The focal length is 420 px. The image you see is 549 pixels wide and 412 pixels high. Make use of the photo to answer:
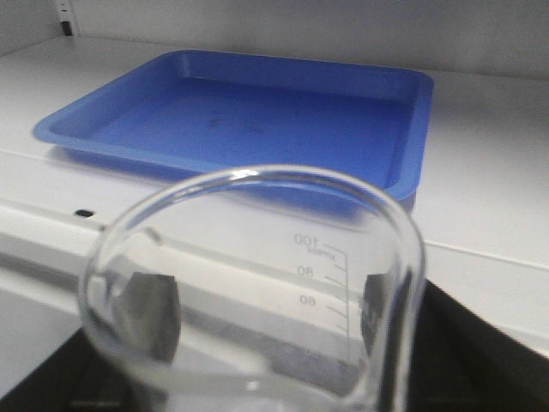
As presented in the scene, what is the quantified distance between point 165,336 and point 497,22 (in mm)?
564

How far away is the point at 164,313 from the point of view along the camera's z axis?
10.6 centimetres

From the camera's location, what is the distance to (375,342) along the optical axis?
88 millimetres

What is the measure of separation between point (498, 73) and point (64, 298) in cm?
55.0

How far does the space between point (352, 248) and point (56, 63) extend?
63.6cm

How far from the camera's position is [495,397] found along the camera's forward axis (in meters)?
0.068

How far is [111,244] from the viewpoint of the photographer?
103mm

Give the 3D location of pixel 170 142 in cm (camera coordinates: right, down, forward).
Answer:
(-10.0, -4.8, 41.0)

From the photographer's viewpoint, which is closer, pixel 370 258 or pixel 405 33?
pixel 370 258

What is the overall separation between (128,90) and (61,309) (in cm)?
24.0

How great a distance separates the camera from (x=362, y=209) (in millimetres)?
110

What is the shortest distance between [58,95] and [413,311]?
53.6 cm

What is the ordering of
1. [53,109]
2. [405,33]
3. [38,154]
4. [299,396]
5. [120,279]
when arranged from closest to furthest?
[299,396] < [120,279] < [38,154] < [53,109] < [405,33]

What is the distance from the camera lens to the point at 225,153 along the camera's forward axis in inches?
15.37

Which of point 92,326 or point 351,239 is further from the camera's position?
point 351,239

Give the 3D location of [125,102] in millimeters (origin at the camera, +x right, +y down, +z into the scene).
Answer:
(-159, -96, 460)

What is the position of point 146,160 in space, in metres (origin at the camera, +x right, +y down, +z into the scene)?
(-0.098, -0.024, 0.329)

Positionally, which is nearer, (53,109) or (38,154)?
(38,154)

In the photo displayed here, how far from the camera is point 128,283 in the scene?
0.103 meters

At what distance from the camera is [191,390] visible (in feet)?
0.226

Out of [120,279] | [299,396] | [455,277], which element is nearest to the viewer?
[299,396]

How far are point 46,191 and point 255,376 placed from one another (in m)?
0.334

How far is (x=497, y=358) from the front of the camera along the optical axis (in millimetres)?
70
